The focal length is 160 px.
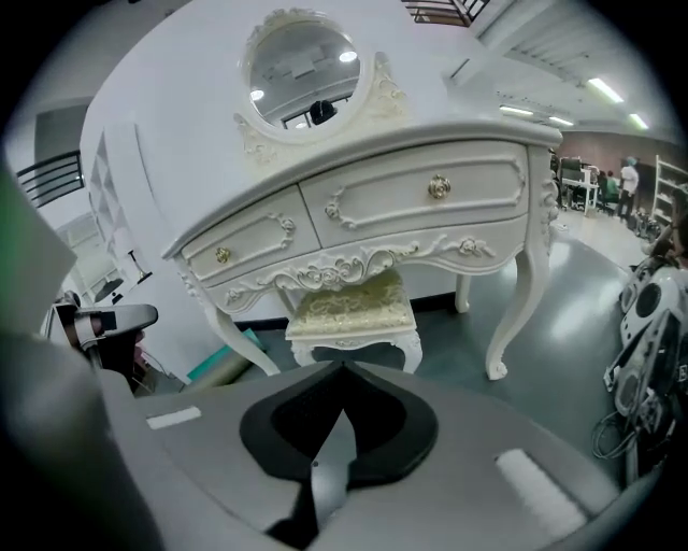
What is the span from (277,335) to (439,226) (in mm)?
1102

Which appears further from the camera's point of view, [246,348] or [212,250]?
[246,348]

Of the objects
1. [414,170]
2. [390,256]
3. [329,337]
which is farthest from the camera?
[329,337]

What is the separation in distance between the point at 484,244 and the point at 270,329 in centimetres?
123.2

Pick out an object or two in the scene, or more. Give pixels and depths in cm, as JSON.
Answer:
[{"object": "white stool", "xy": [350, 311], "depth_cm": 40.8}]

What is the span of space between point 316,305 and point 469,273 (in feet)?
1.253

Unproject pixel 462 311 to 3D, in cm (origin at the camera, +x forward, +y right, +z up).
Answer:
(72.9, 61.4, -15.4)

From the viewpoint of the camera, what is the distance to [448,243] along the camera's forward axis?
230mm

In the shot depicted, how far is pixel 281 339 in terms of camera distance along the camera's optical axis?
3.281 feet

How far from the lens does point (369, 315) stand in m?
0.379

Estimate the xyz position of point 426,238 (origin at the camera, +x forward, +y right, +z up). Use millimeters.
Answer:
(238, 130, 68)

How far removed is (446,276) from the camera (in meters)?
0.711

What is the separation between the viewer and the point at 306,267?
30.7 centimetres

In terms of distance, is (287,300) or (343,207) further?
(287,300)

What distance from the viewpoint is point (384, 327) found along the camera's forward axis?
1.194 feet

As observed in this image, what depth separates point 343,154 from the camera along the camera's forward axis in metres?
0.190

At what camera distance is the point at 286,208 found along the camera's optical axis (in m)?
0.256

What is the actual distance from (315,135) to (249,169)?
0.388 feet
